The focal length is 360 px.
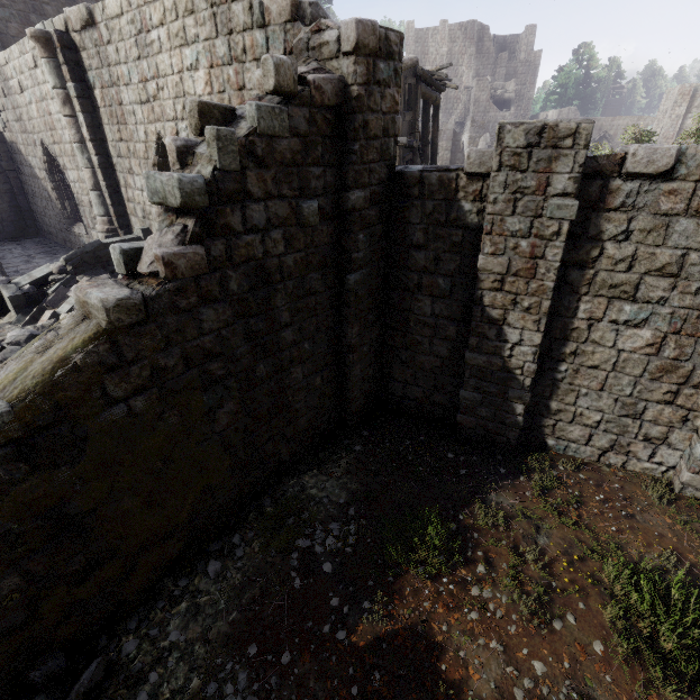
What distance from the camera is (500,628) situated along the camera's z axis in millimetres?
5058

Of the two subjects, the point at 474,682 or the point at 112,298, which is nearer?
the point at 112,298

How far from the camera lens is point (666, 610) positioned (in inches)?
204

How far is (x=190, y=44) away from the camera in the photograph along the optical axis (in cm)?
726

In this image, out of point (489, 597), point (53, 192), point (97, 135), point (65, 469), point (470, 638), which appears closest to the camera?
point (65, 469)

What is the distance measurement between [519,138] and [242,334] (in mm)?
5178

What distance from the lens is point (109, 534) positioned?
4.62 metres

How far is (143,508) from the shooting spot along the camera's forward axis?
4.92 m

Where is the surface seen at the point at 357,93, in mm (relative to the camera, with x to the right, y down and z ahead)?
(121, -3891, 5430)

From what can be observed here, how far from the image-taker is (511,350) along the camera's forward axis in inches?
276

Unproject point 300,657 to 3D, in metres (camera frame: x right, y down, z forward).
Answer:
(-0.65, 4.08, 4.80)

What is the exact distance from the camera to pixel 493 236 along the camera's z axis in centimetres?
620

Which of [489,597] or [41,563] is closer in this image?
[41,563]

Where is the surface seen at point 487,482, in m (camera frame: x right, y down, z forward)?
(2.77, 2.67, 7.25)

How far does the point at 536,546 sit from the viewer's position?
611 centimetres

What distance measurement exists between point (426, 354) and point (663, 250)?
449cm

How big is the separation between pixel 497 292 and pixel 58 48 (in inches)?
509

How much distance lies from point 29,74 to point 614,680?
67.7 feet

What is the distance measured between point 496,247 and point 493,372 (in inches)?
100

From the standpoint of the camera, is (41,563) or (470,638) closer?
(41,563)

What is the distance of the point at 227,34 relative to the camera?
665 centimetres

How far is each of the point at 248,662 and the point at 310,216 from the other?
251 inches

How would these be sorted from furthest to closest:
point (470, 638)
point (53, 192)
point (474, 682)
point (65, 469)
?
point (53, 192) > point (470, 638) > point (474, 682) > point (65, 469)
